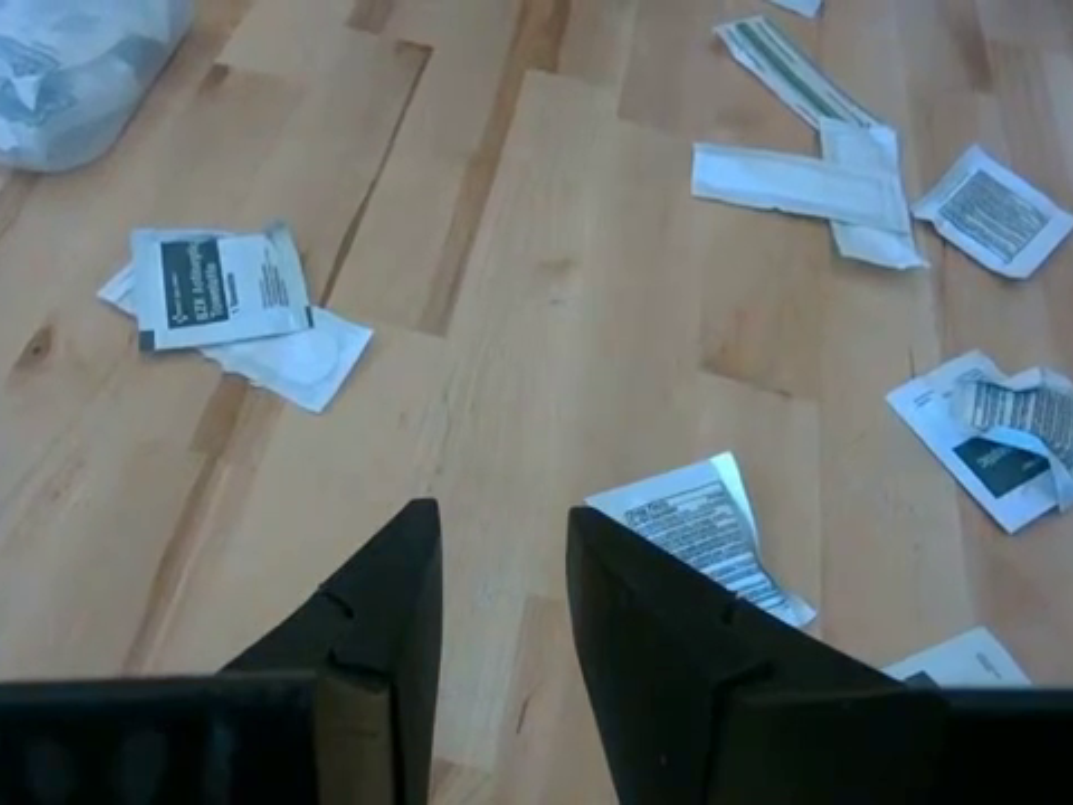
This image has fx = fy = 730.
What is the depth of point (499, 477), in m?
0.226
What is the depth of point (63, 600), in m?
0.197
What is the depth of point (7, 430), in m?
0.220
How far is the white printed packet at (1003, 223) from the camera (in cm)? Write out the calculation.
True size ~ 5.1 cm
Endpoints: (945, 180), (1049, 257)
Size in pixels = sqrt((1049 - 945)**2 + (257 - 180)**2) = 129 px
Distance from the camera = focal length * true size / size in pixels = 730 * 5.1 / 129 = 28.9 cm
